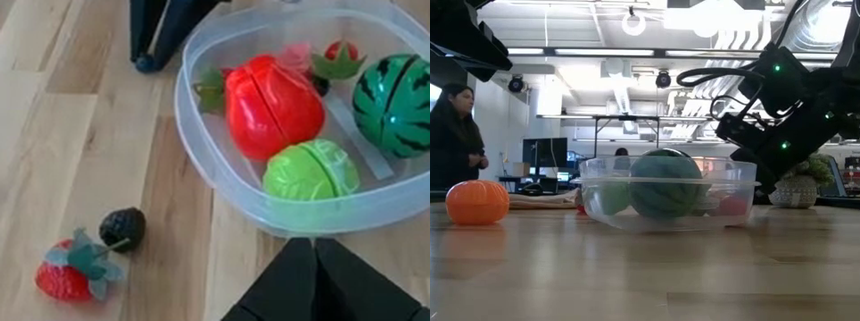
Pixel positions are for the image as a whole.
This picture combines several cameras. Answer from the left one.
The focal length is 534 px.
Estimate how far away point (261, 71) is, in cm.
31.3
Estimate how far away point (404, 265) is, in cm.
30.3
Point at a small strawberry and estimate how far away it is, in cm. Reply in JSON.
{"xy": [338, 51], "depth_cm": 35.2}
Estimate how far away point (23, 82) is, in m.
0.383
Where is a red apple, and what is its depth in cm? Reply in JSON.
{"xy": [273, 104], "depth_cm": 30.5}
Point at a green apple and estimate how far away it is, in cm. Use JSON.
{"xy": [309, 172], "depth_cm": 28.2}
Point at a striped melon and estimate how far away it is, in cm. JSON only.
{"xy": [404, 104], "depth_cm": 29.7}
